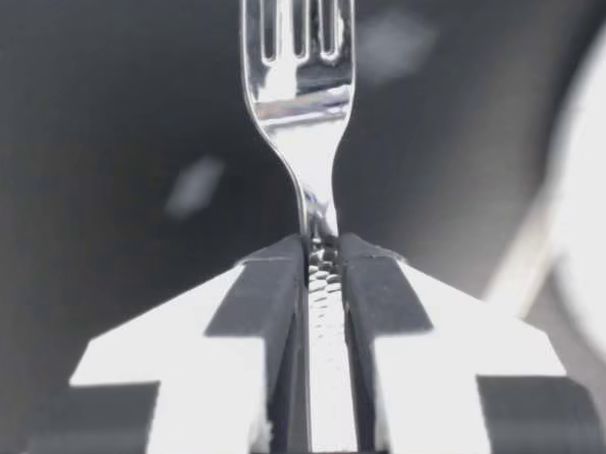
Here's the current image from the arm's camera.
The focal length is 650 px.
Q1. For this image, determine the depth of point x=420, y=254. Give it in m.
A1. 0.299 m

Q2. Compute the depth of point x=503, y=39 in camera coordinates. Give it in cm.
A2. 27.8 cm

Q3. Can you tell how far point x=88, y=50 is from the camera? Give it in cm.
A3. 25.3 cm

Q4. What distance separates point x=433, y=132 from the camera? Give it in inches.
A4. 11.2 in

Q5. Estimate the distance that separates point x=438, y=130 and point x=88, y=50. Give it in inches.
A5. 5.8 in

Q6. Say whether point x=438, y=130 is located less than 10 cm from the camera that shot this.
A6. No

